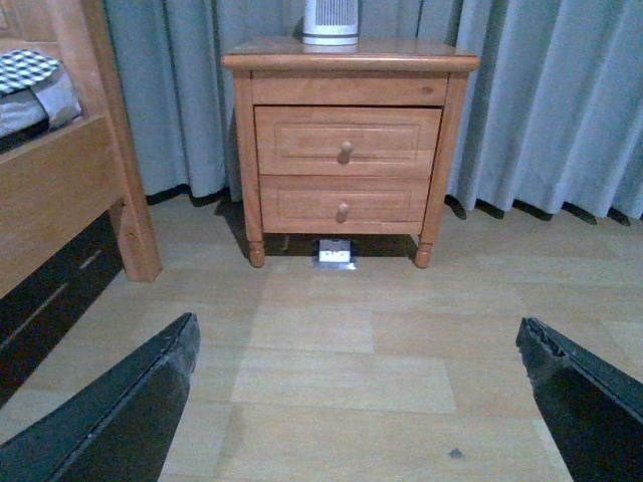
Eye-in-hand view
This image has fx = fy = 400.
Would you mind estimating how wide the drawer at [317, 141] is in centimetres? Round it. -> 14 cm
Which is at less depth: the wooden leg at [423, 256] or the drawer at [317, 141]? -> the drawer
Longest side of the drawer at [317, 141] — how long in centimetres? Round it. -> 38 cm
